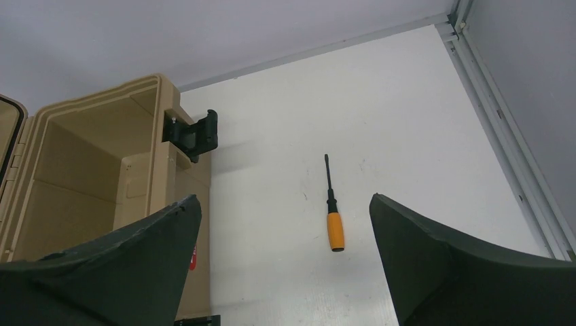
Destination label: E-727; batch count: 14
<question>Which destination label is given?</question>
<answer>E-727</answer>
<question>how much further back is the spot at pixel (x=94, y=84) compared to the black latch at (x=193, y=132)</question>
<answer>Around 0.214 m deeper.</answer>
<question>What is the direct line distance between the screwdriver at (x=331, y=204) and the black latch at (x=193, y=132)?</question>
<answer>Approximately 0.231 m.</answer>
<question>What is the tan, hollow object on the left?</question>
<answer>an open case</answer>
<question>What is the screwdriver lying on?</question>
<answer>a white surface</answer>
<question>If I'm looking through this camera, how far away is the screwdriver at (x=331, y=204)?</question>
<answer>Close to 0.447 m.</answer>
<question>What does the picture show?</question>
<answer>A screwdriver with an orange and black handle lies on a white surface beside an open tan case with a black latch, with two dark gripper fingers in the foreground.</answer>
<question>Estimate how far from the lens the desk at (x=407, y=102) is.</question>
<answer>The desk at (x=407, y=102) sits about 0.496 m away.</answer>
